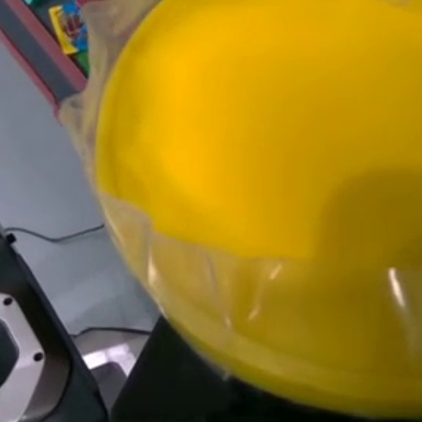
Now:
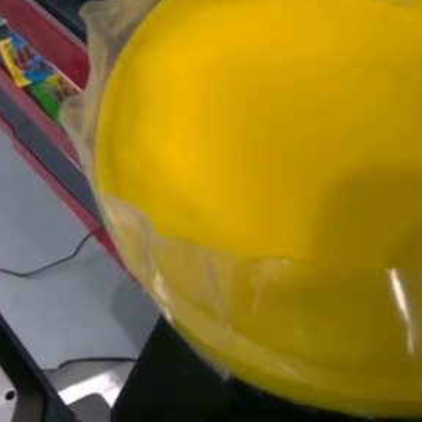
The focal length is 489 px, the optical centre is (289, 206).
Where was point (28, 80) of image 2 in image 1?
[75, 48]
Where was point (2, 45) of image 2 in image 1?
[53, 11]
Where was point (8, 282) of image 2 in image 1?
[40, 246]
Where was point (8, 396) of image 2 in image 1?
[36, 357]
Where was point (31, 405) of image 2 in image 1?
[58, 367]
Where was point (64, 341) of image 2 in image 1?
[90, 306]
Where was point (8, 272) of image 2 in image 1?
[40, 236]
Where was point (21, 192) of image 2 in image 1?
[58, 159]
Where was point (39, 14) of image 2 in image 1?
out of view
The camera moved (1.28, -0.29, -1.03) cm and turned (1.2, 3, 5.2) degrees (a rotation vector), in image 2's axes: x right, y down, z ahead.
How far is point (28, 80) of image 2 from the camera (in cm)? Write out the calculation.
Same point in image 1: (75, 48)
Lens distortion: small
With the camera's turn undone = (75, 48) rotated by (-1.2, -3, -5.2) degrees = (32, 77)
Parallax in x = 32 - 28 = 4 px, too small to triangulate
Depth by eye ≈ 89.9 cm
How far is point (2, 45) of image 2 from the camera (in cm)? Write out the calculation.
Same point in image 1: (53, 11)
Lens distortion: small
With the camera's turn undone = (53, 11) rotated by (-1.2, -3, -5.2) degrees = (6, 41)
Parallax in x = 6 - 2 = 4 px, too small to triangulate
Depth by eye ≈ 90.2 cm
